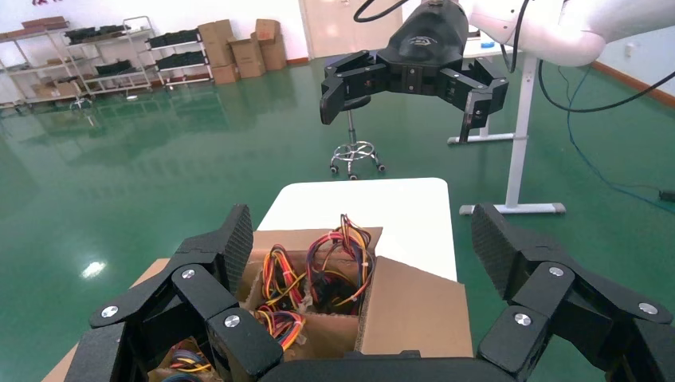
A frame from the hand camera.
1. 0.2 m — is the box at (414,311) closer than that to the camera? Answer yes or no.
no
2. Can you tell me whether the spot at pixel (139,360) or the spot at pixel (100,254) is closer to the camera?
the spot at pixel (139,360)
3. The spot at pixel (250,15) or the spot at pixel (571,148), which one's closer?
the spot at pixel (571,148)
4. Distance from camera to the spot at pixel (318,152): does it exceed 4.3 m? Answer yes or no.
no
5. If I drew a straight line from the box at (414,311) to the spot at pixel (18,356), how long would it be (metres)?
2.07 m
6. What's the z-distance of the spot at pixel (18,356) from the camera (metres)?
1.60 m
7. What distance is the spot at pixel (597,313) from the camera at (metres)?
0.09 m
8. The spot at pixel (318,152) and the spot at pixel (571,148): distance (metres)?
1.87 m
